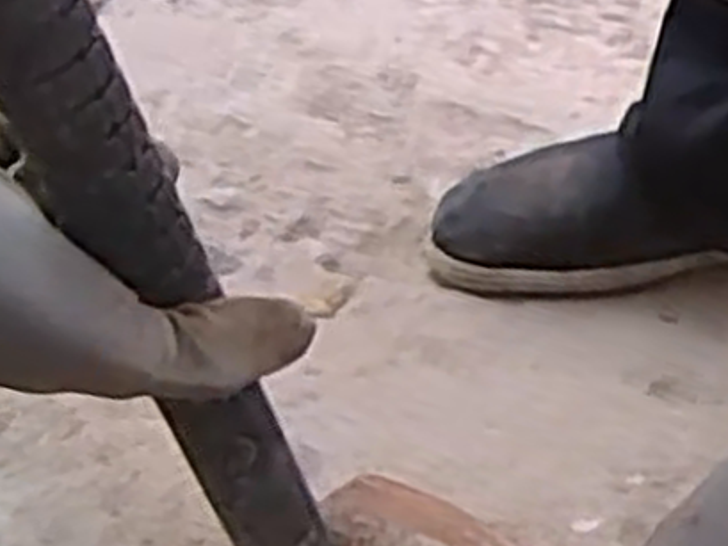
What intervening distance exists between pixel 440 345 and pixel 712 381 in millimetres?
125

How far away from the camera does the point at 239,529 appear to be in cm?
46.5

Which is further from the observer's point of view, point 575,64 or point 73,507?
point 575,64

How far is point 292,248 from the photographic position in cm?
77.2

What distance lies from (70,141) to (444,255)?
0.392m

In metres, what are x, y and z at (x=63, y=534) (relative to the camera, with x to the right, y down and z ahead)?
(-0.134, 0.117, 0.596)

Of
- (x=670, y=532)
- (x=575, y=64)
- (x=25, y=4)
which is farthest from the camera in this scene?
(x=575, y=64)

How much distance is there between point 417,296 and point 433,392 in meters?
0.074

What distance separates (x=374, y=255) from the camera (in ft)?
2.491

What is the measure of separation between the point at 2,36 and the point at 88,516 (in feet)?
1.032

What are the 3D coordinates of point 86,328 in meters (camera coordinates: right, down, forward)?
(-0.076, 0.015, 0.370)

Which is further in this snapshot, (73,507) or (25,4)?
(73,507)

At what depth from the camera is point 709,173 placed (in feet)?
2.057

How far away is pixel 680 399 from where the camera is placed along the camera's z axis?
2.163 feet

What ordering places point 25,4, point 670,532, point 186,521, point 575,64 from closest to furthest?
point 25,4, point 670,532, point 186,521, point 575,64

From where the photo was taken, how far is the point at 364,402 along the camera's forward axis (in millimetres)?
656

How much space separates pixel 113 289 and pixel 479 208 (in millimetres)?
368

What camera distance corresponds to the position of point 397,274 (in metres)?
0.742

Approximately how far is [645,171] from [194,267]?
0.321m

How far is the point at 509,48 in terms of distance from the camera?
0.929 metres

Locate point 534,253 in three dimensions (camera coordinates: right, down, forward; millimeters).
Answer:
(82, -9, 695)

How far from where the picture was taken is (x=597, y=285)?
723 mm

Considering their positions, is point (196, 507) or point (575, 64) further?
point (575, 64)
